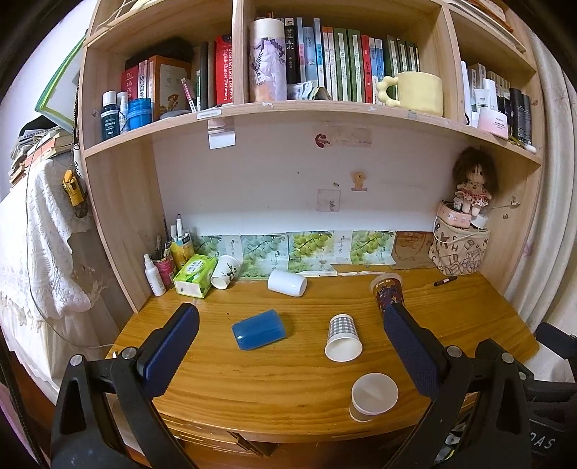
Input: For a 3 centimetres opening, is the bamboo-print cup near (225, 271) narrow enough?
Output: no
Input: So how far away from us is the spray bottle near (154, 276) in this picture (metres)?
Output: 0.557 metres
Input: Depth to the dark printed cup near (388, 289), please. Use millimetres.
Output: 479 millimetres
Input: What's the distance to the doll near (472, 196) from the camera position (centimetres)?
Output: 51.3 centimetres
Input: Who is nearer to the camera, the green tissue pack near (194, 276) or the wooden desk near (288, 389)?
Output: the wooden desk
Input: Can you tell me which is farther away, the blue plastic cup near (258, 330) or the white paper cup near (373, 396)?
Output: the blue plastic cup
